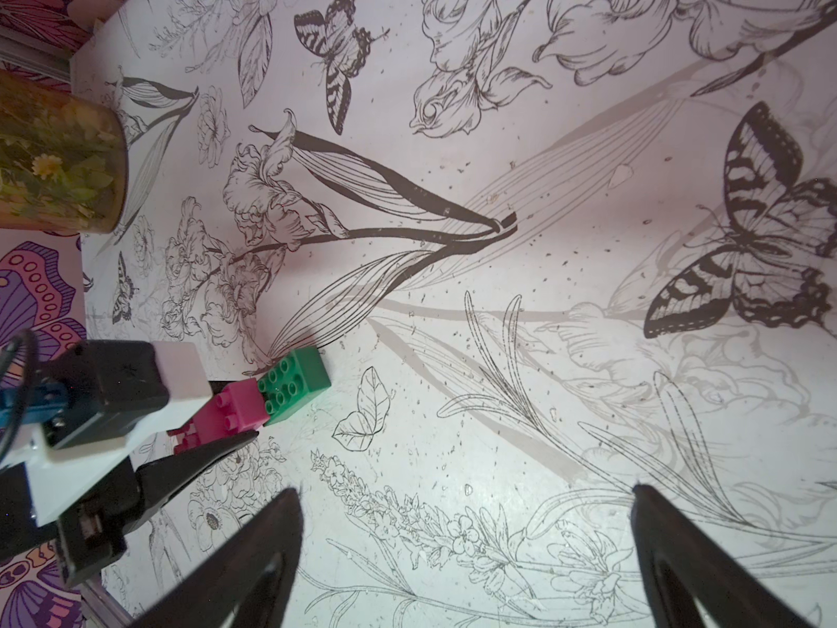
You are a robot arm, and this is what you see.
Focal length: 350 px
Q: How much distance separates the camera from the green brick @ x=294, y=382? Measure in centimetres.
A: The depth of the green brick @ x=294, y=382 is 24.5 centimetres.
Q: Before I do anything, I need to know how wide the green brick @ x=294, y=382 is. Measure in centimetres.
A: From the image, the width of the green brick @ x=294, y=382 is estimated at 3.5 centimetres.
